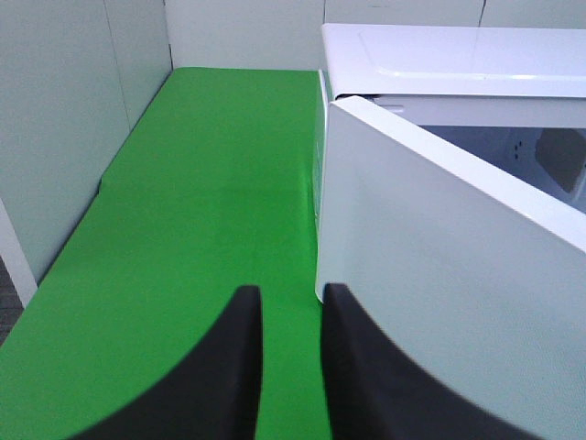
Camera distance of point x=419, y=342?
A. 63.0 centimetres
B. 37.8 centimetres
B. 37.8 centimetres

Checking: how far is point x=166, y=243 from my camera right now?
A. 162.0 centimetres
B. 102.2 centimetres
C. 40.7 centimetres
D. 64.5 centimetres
D. 64.5 centimetres

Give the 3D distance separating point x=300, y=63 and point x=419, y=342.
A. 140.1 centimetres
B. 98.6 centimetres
B. 98.6 centimetres

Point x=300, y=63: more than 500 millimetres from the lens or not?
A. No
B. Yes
B. Yes

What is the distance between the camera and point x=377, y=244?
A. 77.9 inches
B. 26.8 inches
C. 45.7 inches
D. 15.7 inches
D. 15.7 inches

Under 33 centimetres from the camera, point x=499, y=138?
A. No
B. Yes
A. No

